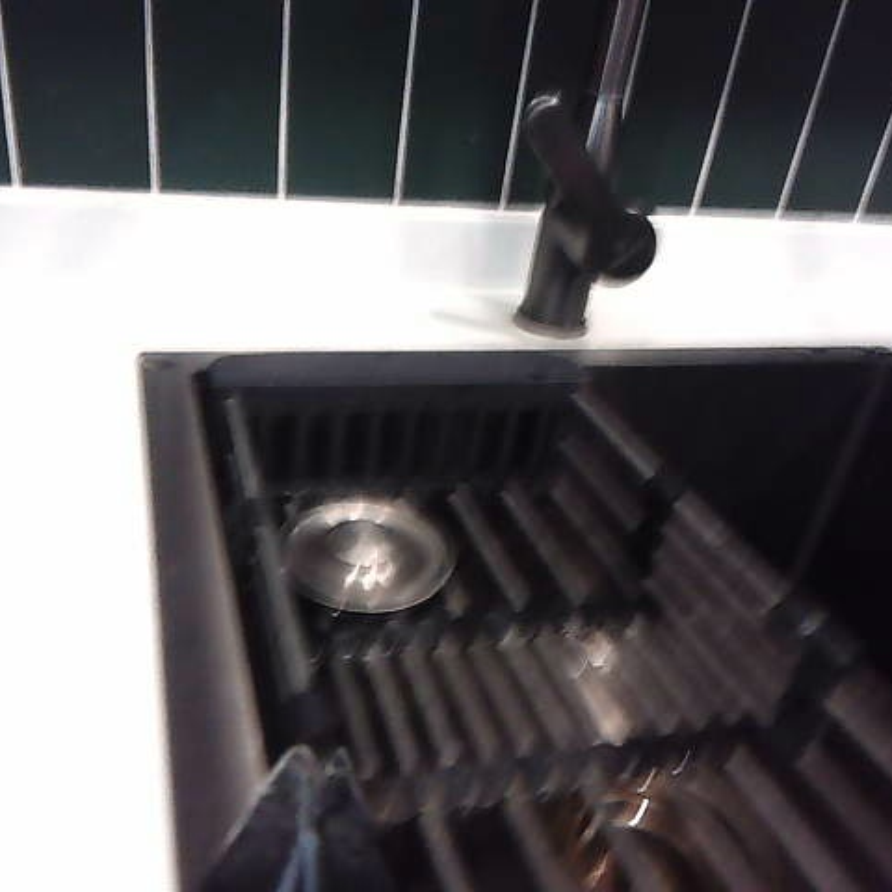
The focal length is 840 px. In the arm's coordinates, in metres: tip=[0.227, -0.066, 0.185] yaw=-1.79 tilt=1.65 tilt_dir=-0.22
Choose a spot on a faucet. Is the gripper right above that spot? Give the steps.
Faucet: pixel (590, 236)
Where the gripper would land: below the picture
Gap right in the picture: about 0.108 m
Gap up in the picture: about 0.390 m
Picture right, in the arm's axes = (cos(yaw), sin(yaw)) = (cos(-1.79), sin(-1.79)) = (-0.217, -0.976)
Picture up, in the arm's axes = (-sin(yaw), cos(yaw)) = (0.976, -0.217)
Move = gap right * picture right + gap up * picture up = 0.108 * (-0.217, -0.976) + 0.390 * (0.976, -0.217) = (0.357, -0.190) m
New position = tip + move = (0.227, -0.066) + (0.357, -0.190) = (0.584, -0.256) m
Length of the move = sqrt(0.357^2 + (-0.190)^2) = 0.404 m
Lined up (within 0.02 m)? 0.404 >= 0.02, so no
